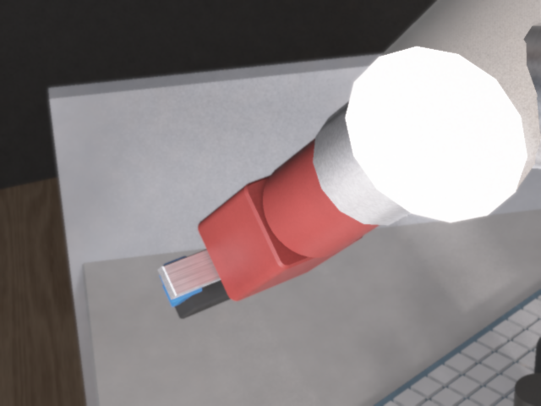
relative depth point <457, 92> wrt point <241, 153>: -0.743 m
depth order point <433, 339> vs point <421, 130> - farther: point <433, 339>
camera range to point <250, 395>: 1.059 m
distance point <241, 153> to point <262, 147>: 0.018 m
